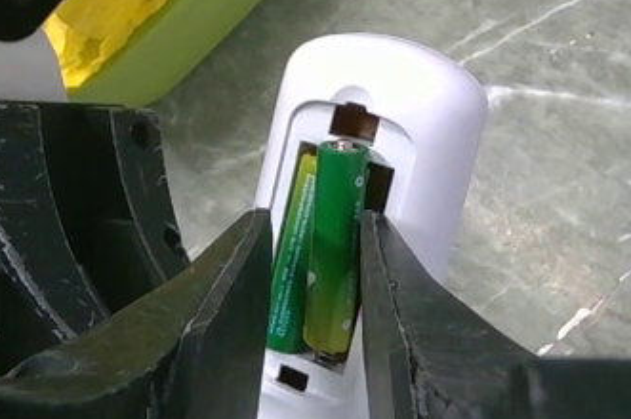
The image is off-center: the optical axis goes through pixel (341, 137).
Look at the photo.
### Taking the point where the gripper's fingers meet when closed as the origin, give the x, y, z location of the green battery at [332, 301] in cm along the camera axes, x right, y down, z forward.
(0.4, 1.4, 0.0)

